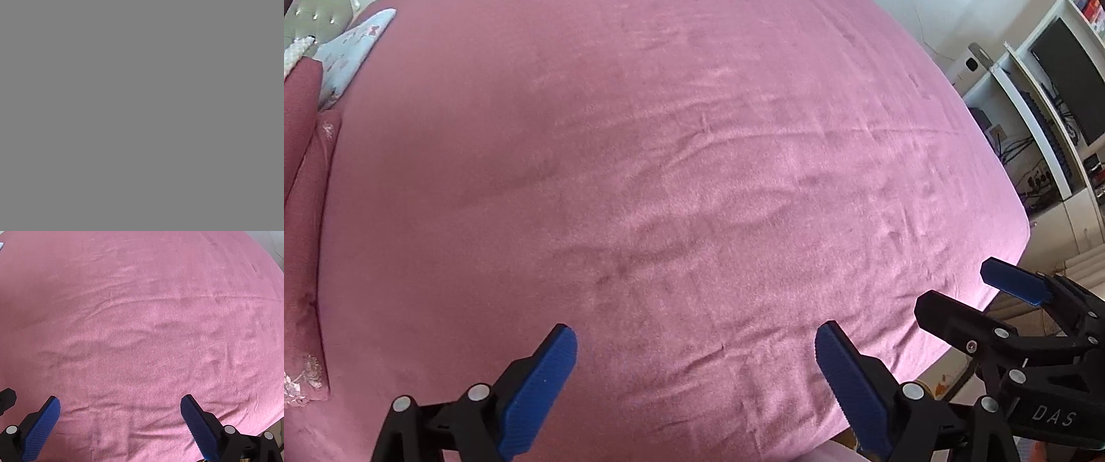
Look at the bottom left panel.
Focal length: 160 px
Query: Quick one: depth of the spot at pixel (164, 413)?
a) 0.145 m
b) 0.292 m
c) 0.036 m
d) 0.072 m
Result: b) 0.292 m
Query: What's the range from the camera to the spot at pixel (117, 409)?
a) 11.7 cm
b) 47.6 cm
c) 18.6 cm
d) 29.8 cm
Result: d) 29.8 cm
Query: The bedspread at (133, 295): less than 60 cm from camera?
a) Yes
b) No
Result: a) Yes
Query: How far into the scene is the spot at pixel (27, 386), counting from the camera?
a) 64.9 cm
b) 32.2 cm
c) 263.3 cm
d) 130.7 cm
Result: b) 32.2 cm
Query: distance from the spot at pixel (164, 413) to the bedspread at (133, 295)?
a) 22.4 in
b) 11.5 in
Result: b) 11.5 in
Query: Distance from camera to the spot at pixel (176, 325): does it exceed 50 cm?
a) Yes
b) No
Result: b) No
